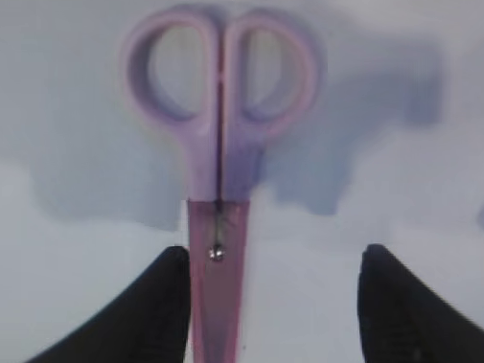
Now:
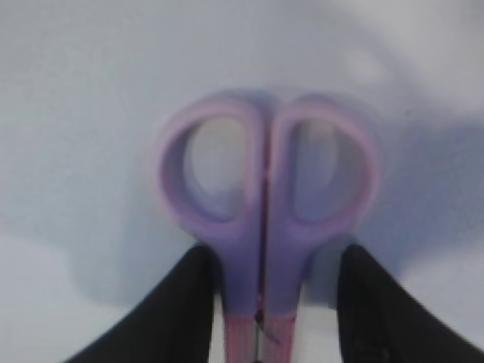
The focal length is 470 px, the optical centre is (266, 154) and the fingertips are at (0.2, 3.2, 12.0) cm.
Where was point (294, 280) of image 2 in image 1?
[247, 169]
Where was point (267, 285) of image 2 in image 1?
[224, 175]
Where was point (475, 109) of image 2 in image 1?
[388, 25]
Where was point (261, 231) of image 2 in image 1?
[218, 127]
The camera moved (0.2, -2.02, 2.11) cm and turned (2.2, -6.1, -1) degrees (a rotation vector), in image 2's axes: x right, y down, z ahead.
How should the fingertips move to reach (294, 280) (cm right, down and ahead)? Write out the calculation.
In image 1: (247, 169)
Lens distortion: small
Corrected for the turn = (247, 169) rotated by (-2.2, 6.1, 1) degrees = (297, 187)
Parallax in y = 187 - 280 = -93 px
Pixels from centre = 187 - 154 = 33 px
Depth = (focal length * move down - pixels from centre * move ahead) / parallax = (470 * (-2.02) - 33 * 2.11) / (-93) = (-949.4 - 69.63) / (-93) = -1019.03 / (-93) = 11.0 cm
Right of the camera = (x - centre x) * depth / focal length = (294 - 266) * 11.0 / 470 = 0.7 cm
Down from the camera = (y - centre y) * depth / focal length = (280 - 154) * 11.0 / 470 = 2.9 cm
Offset = (right, down, depth) - fingertips = (0.7, 2.9, 11.0) - (0.2, 3.2, 12.0) = (0.5, -0.3, -1.0) cm
Between the fingers? yes
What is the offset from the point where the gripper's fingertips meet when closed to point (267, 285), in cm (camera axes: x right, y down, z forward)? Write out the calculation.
In image 1: (224, 175)
Lens distortion: small
Corrected for the turn = (224, 175) rotated by (-2.2, 6.1, 1) degrees = (274, 193)
Parallax in y = 193 - 285 = -92 px
Pixels from centre = 193 - 154 = 39 px
Depth = (focal length * move down - pixels from centre * move ahead) / parallax = (470 * (-2.02) - 39 * 2.11) / (-92) = (-949.4 - 82.29) / (-92) = -1031.69 / (-92) = 11.2 cm
Right of the camera = (x - centre x) * depth / focal length = (267 - 266) * 11.2 / 470 = 0.0 cm
Down from the camera = (y - centre y) * depth / focal length = (285 - 154) * 11.2 / 470 = 3.1 cm
Offset = (right, down, depth) - fingertips = (0.0, 3.1, 11.2) - (0.2, 3.2, 12.0) = (-0.2, -0.1, -0.8) cm
Between the fingers? yes
